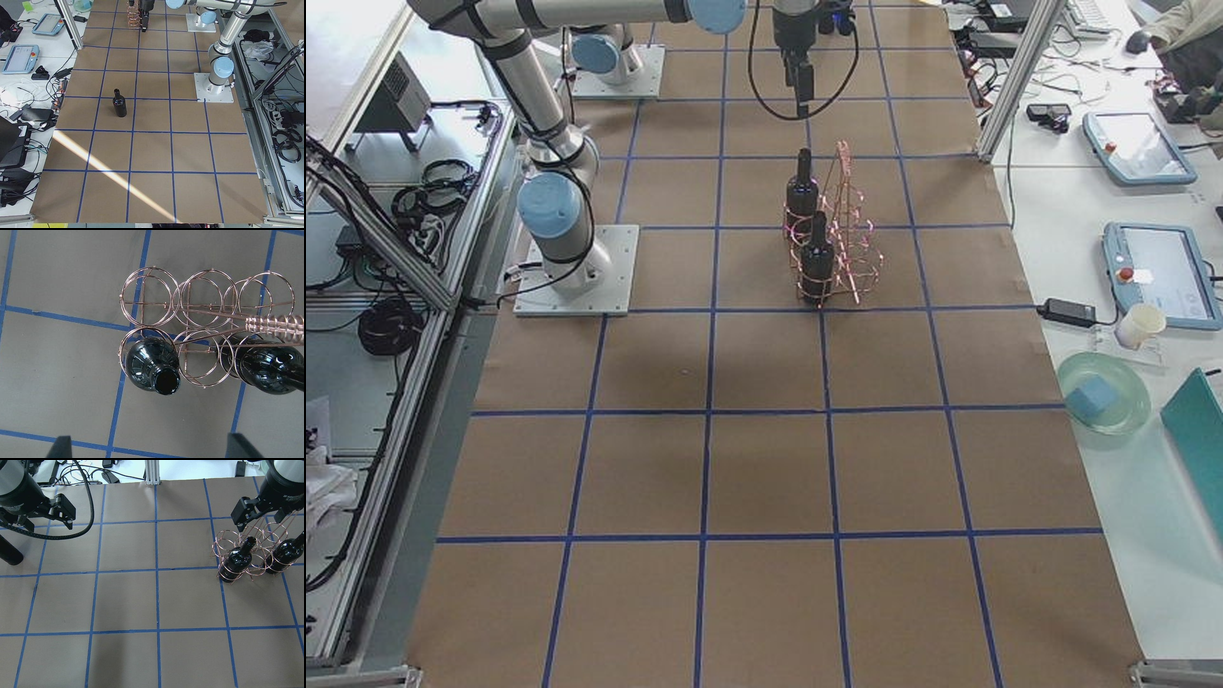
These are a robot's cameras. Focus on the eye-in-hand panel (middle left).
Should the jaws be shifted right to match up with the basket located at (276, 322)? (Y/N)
Y
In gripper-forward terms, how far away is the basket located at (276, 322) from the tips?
Approximately 0.8 in
